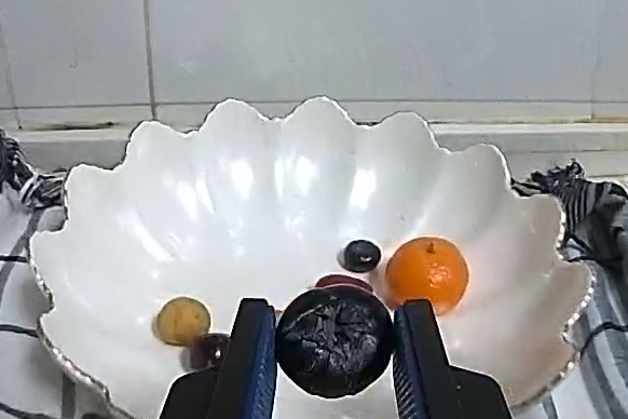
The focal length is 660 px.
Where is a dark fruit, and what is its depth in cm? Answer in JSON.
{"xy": [331, 338], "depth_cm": 11.6}
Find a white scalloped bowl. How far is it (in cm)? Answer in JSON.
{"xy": [223, 212], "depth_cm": 41.7}
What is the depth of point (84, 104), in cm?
45.1
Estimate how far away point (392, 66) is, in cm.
46.8
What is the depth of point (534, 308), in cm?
33.3
